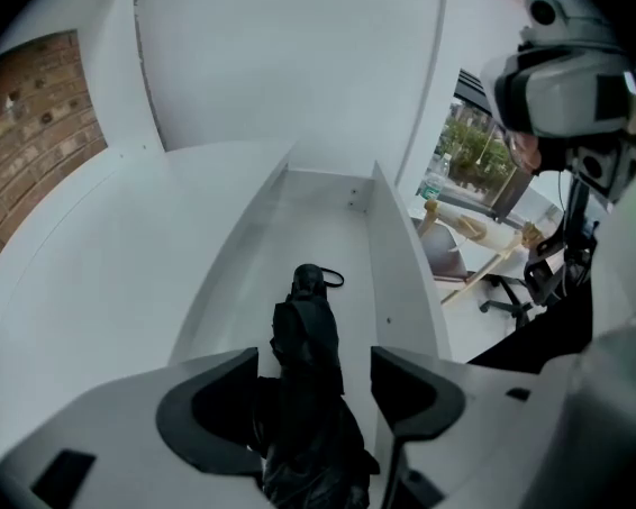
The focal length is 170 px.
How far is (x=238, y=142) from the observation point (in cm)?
32.1

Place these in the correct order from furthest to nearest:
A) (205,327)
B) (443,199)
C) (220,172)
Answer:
(443,199) → (220,172) → (205,327)

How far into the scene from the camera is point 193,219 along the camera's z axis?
15.0cm

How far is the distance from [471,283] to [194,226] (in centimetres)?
78.3

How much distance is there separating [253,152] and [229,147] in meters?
0.08

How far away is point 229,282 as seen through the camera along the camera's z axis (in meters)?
0.24

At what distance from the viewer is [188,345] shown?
8.6cm

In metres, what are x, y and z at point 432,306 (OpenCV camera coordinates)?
(0.090, 0.039, 0.116)

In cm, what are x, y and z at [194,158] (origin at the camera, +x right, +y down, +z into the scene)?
(-23.8, -19.1, 26.5)

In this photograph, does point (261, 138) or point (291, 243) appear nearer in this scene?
point (291, 243)

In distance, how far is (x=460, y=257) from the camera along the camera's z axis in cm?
55.5

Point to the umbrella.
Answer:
[306, 339]

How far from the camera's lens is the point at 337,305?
0.23 m

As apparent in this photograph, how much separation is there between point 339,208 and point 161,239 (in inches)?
12.96

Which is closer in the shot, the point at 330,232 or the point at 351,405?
the point at 351,405

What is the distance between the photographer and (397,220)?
0.649ft

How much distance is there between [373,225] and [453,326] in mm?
692

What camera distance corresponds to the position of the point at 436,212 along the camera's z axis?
1.075ft

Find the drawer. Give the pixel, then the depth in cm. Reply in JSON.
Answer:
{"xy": [401, 289], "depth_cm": 16.6}
